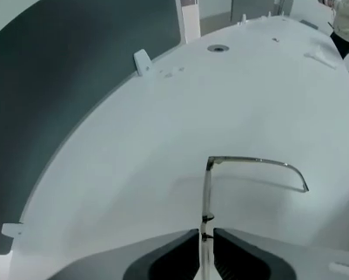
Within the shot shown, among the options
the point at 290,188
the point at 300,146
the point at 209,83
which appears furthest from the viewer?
the point at 209,83

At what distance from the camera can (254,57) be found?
1.035ft

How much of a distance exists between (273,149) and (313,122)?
5.00 inches

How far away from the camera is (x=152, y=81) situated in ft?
1.052

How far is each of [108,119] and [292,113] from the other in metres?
0.366

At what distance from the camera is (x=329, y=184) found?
106 millimetres

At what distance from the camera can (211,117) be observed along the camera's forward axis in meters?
0.222

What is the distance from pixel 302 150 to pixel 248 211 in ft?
0.463

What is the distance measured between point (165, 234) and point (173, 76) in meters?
0.319

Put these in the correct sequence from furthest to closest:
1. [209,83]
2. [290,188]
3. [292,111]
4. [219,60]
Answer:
[219,60] → [209,83] → [292,111] → [290,188]

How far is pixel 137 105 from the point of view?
281 millimetres

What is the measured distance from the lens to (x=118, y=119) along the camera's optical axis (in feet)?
0.888

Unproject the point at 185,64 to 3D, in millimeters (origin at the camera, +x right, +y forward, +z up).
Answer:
(22, 338, 201)

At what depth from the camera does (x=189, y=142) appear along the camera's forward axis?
0.202m

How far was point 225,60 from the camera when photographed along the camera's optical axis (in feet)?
1.056

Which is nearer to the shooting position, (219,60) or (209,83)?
(209,83)

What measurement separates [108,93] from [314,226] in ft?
1.549

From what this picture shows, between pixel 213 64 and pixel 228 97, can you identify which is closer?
pixel 228 97

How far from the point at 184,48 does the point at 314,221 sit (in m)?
0.533

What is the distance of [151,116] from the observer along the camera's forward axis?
9.94 inches

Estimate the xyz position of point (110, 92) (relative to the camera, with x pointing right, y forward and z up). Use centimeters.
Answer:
(-15.8, 32.1, 11.8)

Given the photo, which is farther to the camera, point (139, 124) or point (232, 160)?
point (139, 124)

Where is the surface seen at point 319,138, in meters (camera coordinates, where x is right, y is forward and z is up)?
(0.257, 0.150, 0.019)
